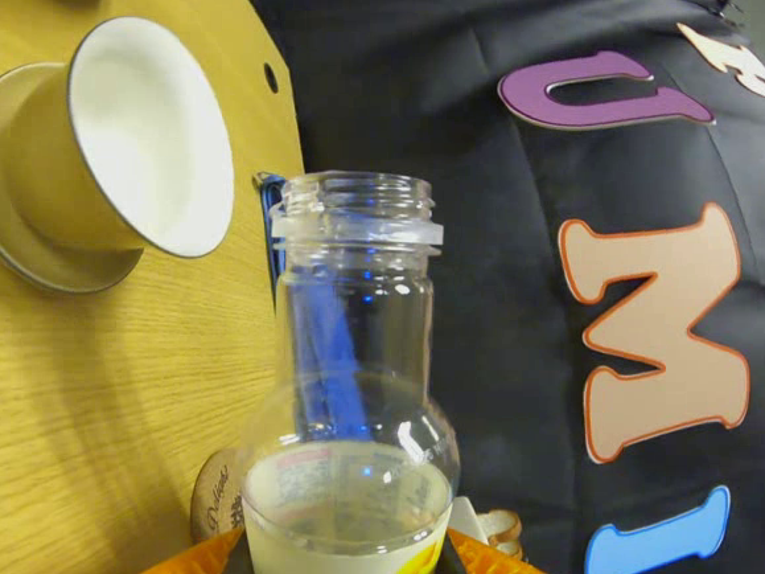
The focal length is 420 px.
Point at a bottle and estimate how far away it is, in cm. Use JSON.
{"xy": [352, 455], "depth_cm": 9.5}
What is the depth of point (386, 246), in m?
0.090
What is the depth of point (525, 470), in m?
0.513
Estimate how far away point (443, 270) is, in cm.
54.5
